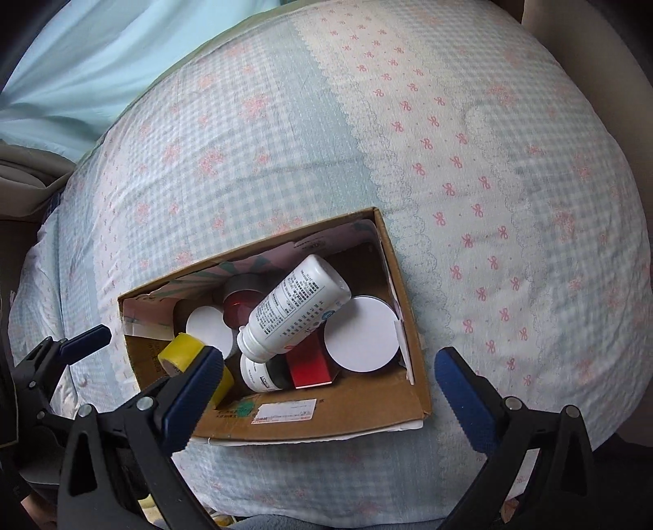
Query: Find the depth of the small jar at (261, 374). [centimetres] Leave out the unit.
Result: 23.5
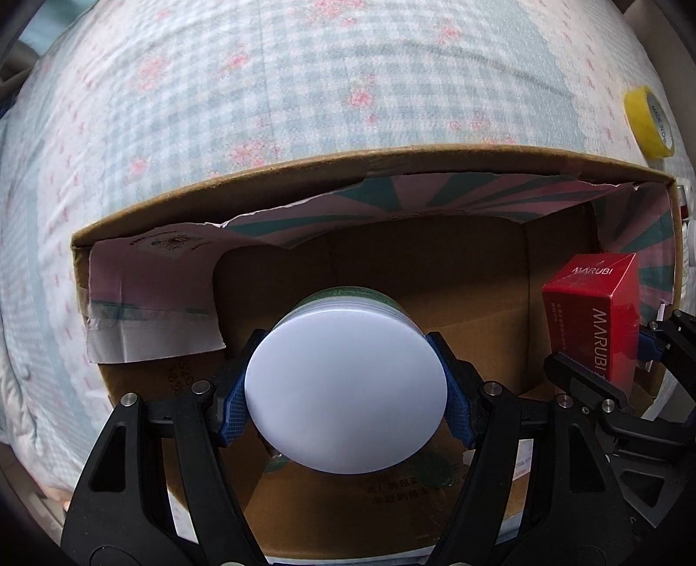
Query: Find the depth of the open cardboard box at (305, 166). [centimetres] Leave out the unit.
Result: 5.7
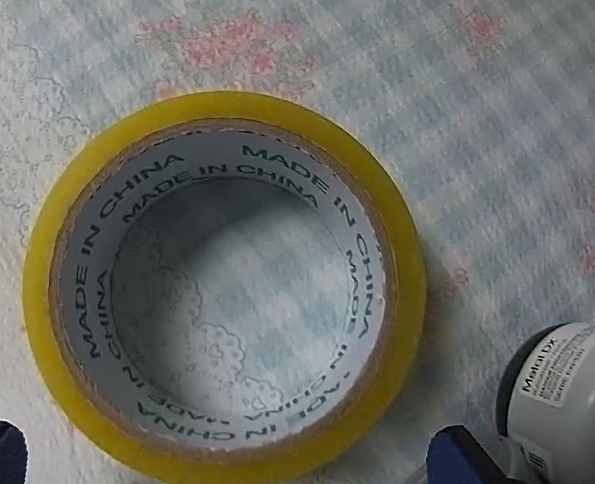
Query: Find the depth of the gingham bedspread at (384, 11). [centimetres] Leave out the unit.
Result: 16.2
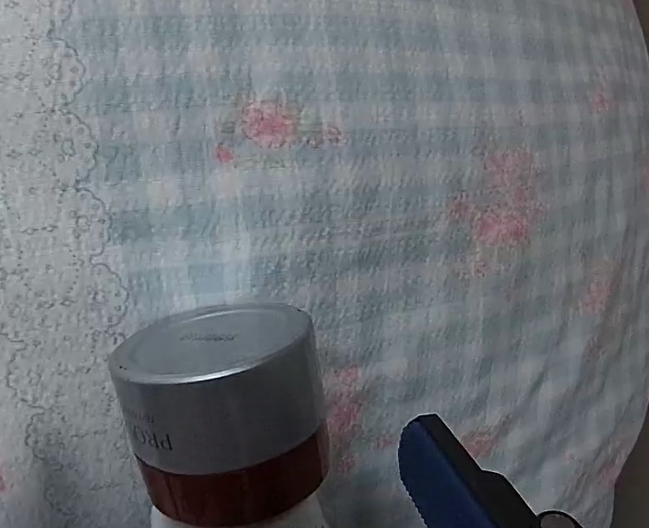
Query: Find the depth of the quilt at (284, 98). [centimetres] Leave out the unit.
Result: 14.5
